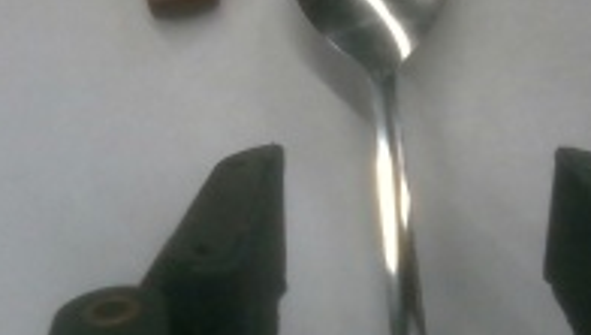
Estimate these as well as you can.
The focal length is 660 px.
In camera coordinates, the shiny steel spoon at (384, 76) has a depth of 139 millimetres.
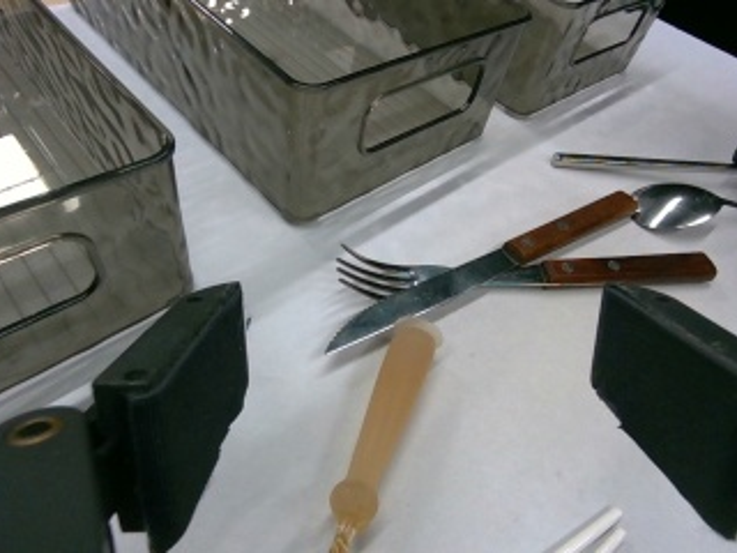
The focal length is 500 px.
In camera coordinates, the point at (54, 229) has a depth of 144 millimetres.
